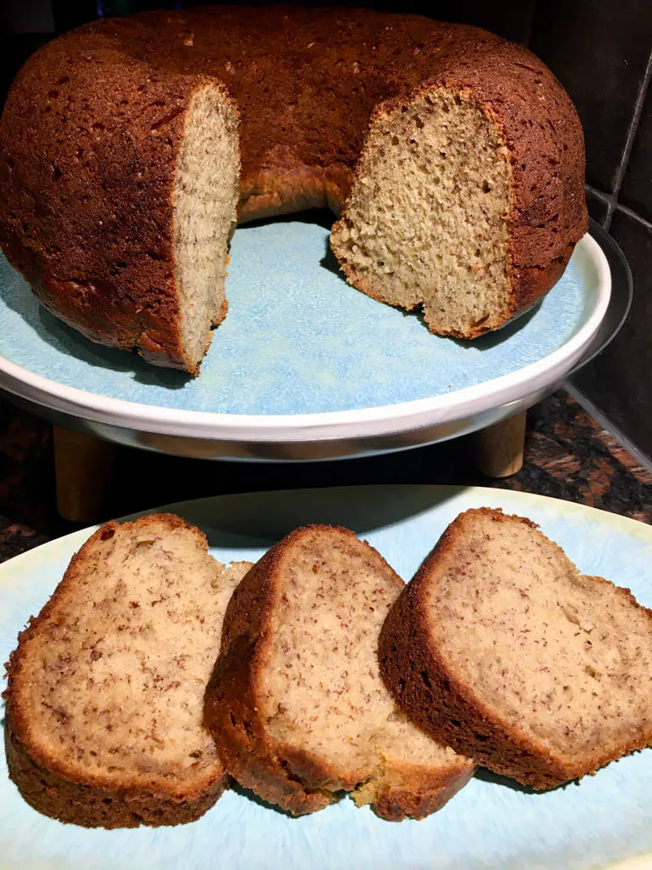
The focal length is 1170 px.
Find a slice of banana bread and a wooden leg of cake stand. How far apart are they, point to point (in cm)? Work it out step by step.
Slice of banana bread: pixel (320, 685), depth ≈ 34.4 cm
Wooden leg of cake stand: pixel (83, 475), depth ≈ 43.2 cm
Gap across the image ≈ 10.6 cm
Depth gap = 43.2 − 34.4 = 8.8 cm
Total distance = √(gap across the image² + depth gap²) = √(10.6² + 8.8²) = 13.8 cm
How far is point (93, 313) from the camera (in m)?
0.379
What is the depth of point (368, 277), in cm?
44.1
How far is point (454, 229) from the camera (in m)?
0.406
